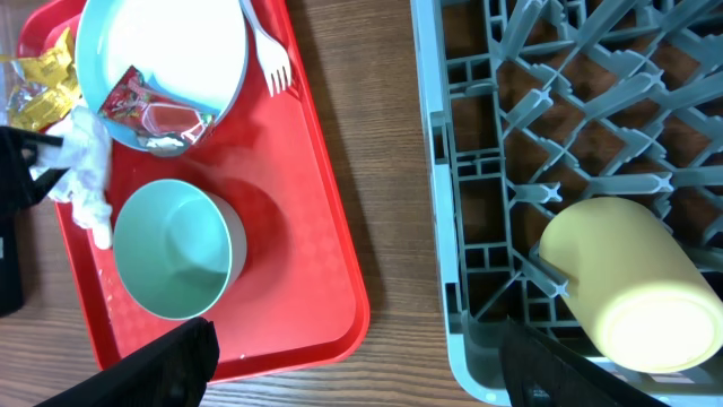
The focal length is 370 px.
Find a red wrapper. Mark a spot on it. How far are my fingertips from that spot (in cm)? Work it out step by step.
Where the fingertips would meet: pixel (357, 337), depth ≈ 9.5 cm
Red wrapper: pixel (162, 119), depth ≈ 31.0 cm
Forward = object depth - fingertip depth = 31.0 - 9.5 = 21.5 cm
Right of the fingertips ≈ -16.7 cm
Down from the fingertips ≈ -10.6 cm
Distance = √(forward² + right² + down²) = √(21.5² + (-16.7)² + (-10.6)²) = 29.2 cm
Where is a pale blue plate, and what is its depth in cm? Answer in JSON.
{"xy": [179, 39], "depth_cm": 34.7}
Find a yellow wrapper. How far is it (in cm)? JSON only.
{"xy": [49, 69], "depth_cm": 36.6}
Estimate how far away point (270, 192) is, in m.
0.34
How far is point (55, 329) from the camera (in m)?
0.41
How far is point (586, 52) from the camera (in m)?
0.27
